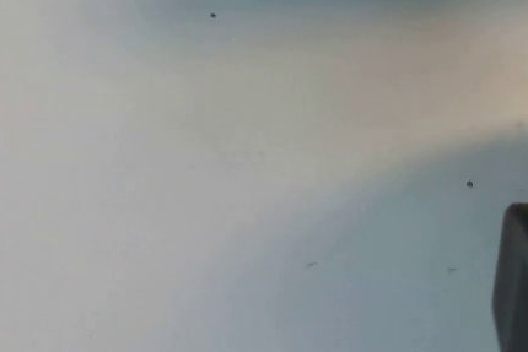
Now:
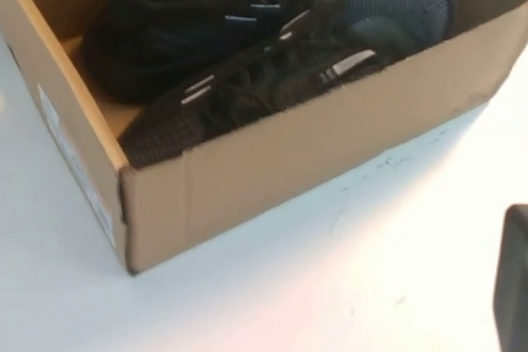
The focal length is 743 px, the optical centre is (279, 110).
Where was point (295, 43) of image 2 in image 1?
out of view
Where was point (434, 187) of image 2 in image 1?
out of view
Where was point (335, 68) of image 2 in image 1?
out of view
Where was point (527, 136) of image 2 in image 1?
out of view
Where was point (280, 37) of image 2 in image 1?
out of view
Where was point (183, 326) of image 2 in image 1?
[404, 25]
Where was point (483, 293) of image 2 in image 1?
out of view
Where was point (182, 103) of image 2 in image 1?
out of view
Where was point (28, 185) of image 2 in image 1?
out of view
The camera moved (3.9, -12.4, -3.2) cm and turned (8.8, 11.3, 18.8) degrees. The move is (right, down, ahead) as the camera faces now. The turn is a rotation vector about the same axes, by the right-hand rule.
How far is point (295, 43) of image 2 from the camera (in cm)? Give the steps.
In image 1: out of view, so can't triangulate
Depth by eye: about 50.8 cm
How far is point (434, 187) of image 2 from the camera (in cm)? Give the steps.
In image 1: out of view, so can't triangulate
Depth by eye: about 54.8 cm
